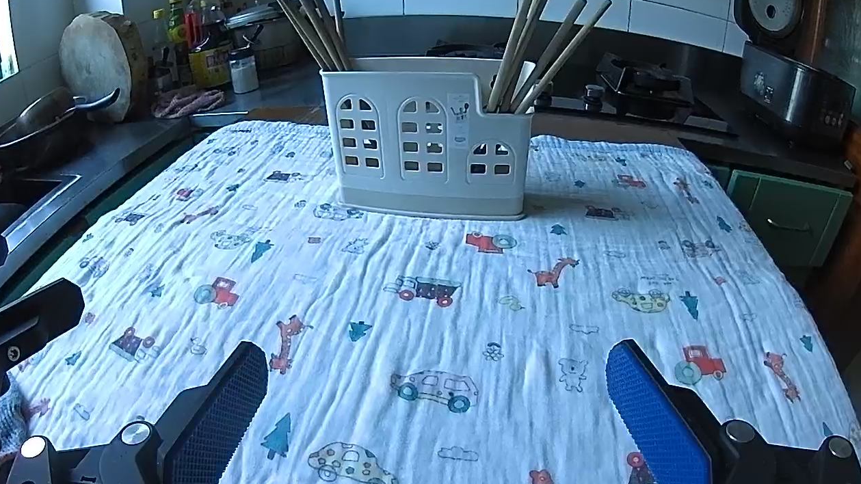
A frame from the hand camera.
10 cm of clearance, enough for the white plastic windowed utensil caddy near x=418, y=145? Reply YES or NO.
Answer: NO
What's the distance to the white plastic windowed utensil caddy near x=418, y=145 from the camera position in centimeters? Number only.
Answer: 37.7
